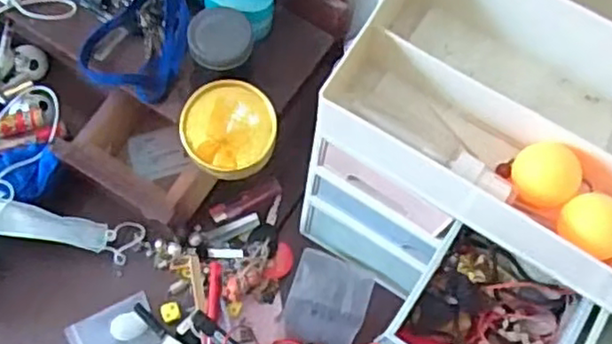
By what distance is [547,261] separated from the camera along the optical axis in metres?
0.421

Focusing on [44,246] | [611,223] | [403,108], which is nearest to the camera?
[611,223]

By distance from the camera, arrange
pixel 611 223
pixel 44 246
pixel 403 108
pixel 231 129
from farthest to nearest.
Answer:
1. pixel 44 246
2. pixel 231 129
3. pixel 403 108
4. pixel 611 223

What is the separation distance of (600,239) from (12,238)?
504 millimetres

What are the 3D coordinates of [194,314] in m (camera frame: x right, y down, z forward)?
(-0.103, 0.131, 0.607)

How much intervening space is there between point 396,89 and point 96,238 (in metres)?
0.351

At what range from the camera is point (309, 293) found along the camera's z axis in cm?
60.8

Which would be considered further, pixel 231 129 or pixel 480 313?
pixel 231 129

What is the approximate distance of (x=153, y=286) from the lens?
2.154 ft

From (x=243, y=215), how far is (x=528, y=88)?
1.080ft

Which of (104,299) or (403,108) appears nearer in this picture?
(403,108)

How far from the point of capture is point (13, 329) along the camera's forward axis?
2.071 feet

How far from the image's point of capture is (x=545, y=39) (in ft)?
1.423

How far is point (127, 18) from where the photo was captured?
0.624 meters

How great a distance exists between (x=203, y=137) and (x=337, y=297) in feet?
0.631

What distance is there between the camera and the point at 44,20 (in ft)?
2.066

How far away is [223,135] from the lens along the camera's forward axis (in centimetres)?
56.8

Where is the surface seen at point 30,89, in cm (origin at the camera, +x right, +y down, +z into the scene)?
(-28.8, -8.6, 67.8)

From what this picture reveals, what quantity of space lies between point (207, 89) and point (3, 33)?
283 mm

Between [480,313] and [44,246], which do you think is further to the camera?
[44,246]

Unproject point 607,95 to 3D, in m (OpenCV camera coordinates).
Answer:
(0.197, -0.050, 0.438)

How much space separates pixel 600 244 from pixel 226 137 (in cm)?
31.0

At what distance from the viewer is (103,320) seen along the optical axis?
627mm
